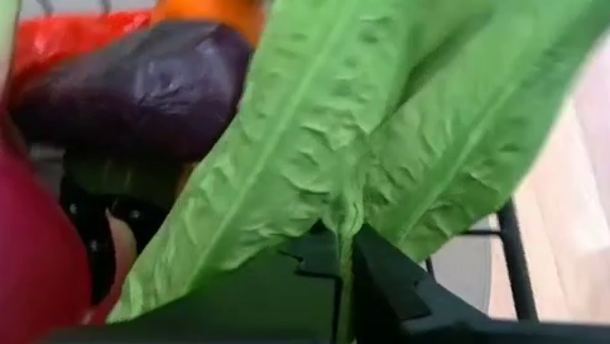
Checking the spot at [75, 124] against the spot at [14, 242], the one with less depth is the spot at [14, 242].
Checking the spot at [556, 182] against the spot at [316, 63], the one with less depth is the spot at [316, 63].
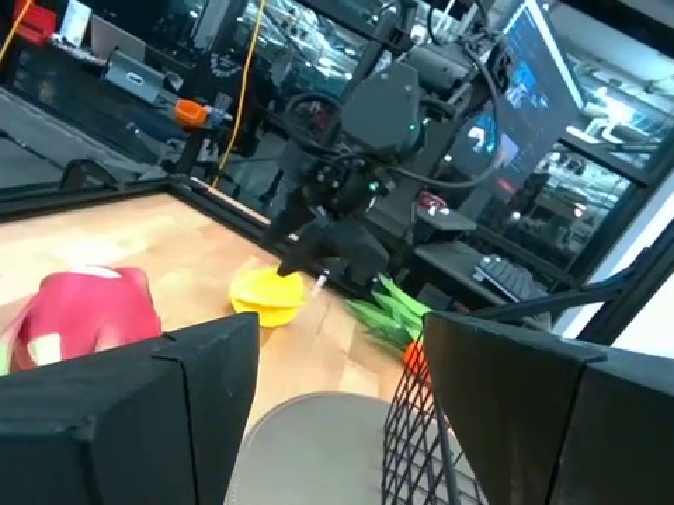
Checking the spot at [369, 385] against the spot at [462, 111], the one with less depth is the spot at [462, 111].
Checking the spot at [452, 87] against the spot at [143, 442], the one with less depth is the spot at [143, 442].
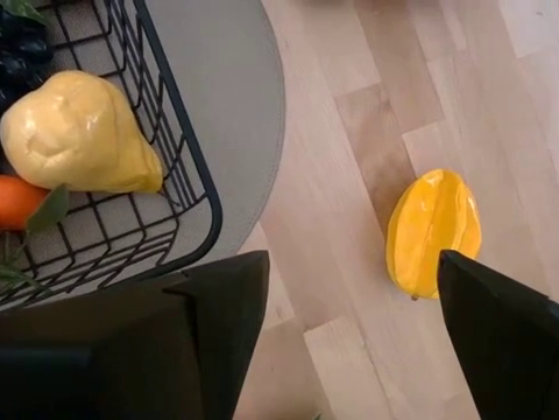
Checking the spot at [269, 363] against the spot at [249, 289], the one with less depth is the spot at [249, 289].
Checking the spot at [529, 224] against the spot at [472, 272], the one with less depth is the spot at [472, 272].
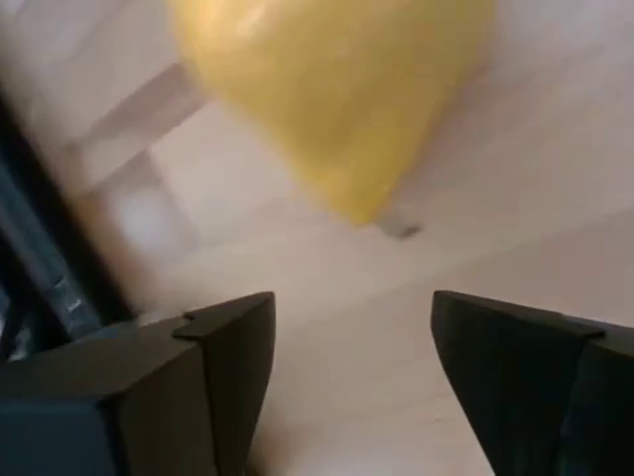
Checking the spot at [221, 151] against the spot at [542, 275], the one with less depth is the spot at [542, 275].
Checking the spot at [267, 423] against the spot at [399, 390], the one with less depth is the spot at [399, 390].
